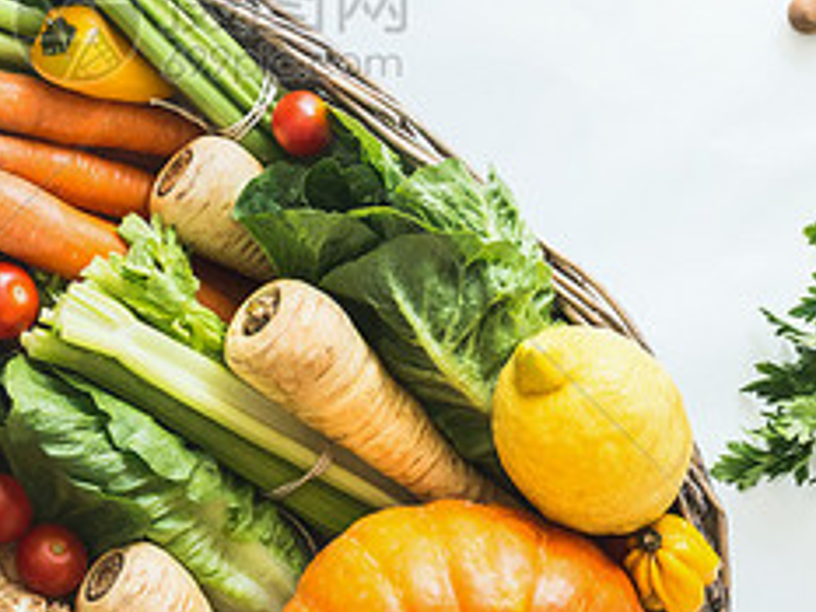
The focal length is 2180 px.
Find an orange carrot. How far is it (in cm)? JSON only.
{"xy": [64, 113], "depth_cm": 100.4}
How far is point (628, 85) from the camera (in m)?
1.093
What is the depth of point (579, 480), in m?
0.902
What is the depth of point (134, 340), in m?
0.952
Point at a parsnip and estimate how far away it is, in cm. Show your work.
Location: (344, 389)
Opposite edges: (243, 306), (502, 498)
Apparent span = √((502 − 243)² + (498 − 306)²) = 322 px
Physical span ≈ 13.8 cm
Depth = focal length × physical span ÷ apparent span = 2180 × 13.8 ÷ 322 = 93.4 cm
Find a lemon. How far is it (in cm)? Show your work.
Location: (590, 428)
Opposite edges: (530, 340), (653, 519)
Apparent span = √((653 − 530)² + (519 − 340)²) = 217 px
Physical span ≈ 9.0 cm
Depth = focal length × physical span ÷ apparent span = 2180 × 9.0 ÷ 217 = 90.4 cm
